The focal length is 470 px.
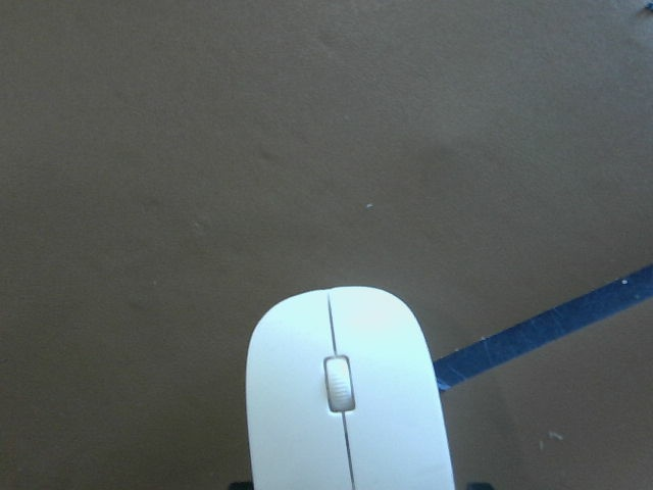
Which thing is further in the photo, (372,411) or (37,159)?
(37,159)

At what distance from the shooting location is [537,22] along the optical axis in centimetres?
15.8

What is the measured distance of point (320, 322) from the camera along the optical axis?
0.464ft

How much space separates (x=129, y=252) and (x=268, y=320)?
2.19 inches

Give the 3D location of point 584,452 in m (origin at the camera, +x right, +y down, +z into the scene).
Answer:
(0.084, 0.067, 0.155)

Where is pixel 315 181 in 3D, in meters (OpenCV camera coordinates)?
(-0.004, -0.022, 0.159)

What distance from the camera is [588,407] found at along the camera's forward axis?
155 mm

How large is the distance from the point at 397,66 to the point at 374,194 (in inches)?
1.71

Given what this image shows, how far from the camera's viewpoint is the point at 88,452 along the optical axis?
159 millimetres

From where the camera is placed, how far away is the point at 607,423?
15.4 centimetres

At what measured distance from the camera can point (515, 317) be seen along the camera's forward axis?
156 mm

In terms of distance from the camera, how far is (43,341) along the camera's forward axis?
16.0 centimetres

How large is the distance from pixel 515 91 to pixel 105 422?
0.578 ft

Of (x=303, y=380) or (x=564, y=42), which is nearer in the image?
(x=303, y=380)

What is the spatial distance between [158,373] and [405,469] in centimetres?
8.5

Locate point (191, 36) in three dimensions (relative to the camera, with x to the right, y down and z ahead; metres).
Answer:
(-0.046, -0.072, 0.161)

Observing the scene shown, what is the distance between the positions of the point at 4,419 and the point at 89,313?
4.6 cm

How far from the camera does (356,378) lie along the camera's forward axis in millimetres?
135

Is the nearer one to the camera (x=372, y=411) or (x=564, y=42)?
(x=372, y=411)

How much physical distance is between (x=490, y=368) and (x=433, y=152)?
0.241 feet

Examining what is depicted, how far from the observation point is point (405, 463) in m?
0.131
